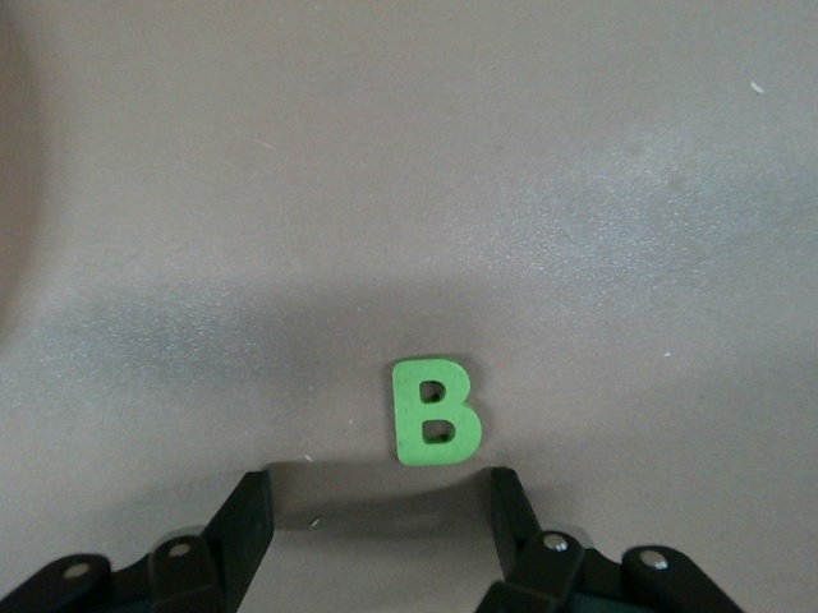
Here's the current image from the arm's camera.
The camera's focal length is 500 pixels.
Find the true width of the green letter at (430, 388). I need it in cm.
2.2 centimeters.
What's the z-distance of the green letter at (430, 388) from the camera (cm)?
14.8 centimeters.
